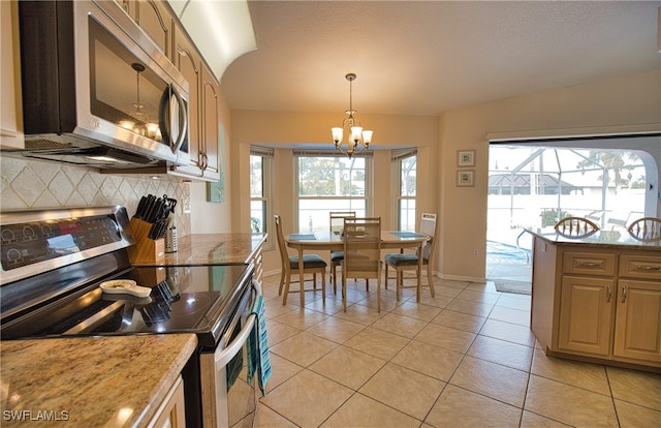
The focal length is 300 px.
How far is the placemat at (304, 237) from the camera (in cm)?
357.2
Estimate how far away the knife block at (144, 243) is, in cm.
154.2
